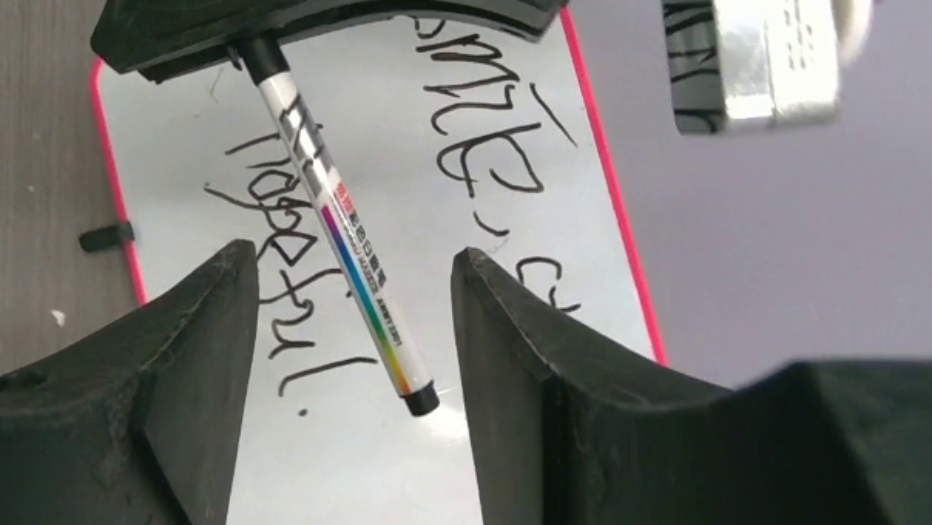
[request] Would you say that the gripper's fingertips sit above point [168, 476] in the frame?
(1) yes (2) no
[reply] (1) yes
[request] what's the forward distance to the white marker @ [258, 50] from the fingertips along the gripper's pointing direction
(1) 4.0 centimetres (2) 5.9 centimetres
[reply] (2) 5.9 centimetres
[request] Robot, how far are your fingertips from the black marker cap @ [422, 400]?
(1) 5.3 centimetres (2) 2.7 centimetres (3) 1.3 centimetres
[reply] (1) 5.3 centimetres
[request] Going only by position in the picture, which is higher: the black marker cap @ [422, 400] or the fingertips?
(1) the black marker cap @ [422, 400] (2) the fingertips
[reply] (2) the fingertips
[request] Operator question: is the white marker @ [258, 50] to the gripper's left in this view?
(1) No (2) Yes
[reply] (2) Yes
